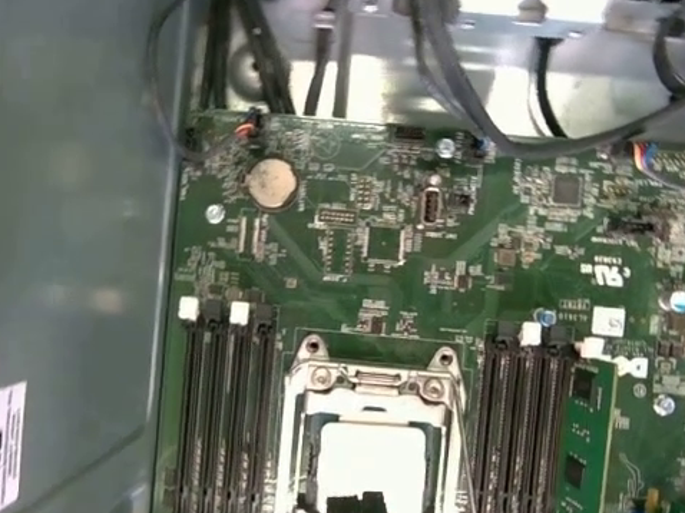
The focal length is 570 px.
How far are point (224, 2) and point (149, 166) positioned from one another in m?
0.094

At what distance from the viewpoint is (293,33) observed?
0.263m

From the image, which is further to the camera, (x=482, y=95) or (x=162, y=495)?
(x=482, y=95)

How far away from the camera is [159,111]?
0.205m

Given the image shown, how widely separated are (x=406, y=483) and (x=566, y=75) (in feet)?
0.621

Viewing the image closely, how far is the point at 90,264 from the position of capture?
0.170 metres

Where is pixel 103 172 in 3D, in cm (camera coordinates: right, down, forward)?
(-7.4, -2.6, 17.5)

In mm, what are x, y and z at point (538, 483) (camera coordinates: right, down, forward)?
(81, 94, 231)

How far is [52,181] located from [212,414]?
4.92 inches

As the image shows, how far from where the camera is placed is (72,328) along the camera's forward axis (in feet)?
0.525

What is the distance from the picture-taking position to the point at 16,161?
12.9 centimetres

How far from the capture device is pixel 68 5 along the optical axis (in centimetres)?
14.7

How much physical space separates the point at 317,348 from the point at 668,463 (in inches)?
6.07

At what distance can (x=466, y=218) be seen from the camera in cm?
24.1

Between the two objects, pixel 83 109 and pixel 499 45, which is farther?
pixel 499 45

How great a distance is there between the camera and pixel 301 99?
26.0cm

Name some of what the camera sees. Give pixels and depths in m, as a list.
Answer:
- cover [371, 383]: 0.231 m
- cpu [371, 462]: 0.226 m
- board [371, 241]: 0.241 m
